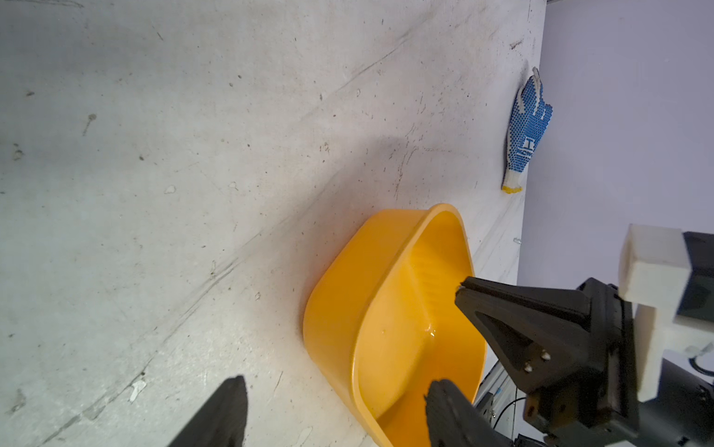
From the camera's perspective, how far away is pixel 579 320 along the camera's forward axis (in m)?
0.22

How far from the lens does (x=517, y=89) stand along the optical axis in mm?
540

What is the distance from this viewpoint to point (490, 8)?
1.378 feet

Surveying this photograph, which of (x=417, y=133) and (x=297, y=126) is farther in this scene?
(x=417, y=133)

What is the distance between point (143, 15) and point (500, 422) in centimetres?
86.7

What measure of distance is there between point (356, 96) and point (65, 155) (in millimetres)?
187

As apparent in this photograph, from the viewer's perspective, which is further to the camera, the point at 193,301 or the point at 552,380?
the point at 552,380

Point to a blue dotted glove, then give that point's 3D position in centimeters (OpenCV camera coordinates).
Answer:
(526, 131), at (27.7, -14.2, 53.0)

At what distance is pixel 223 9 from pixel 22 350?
0.572 feet

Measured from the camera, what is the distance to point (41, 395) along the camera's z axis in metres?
0.13

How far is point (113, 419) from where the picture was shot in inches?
5.90

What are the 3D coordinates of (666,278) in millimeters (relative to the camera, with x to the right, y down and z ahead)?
(145, 24, 155)

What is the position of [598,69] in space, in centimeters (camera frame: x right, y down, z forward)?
(45.7, -27.4, 61.6)

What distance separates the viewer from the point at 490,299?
234mm

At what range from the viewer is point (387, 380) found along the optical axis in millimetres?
336

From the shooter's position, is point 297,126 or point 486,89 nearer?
point 297,126

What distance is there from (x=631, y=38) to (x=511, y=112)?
0.925 feet

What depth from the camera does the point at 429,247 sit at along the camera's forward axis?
30.0 centimetres

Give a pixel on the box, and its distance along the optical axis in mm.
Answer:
(338,291), 214 mm
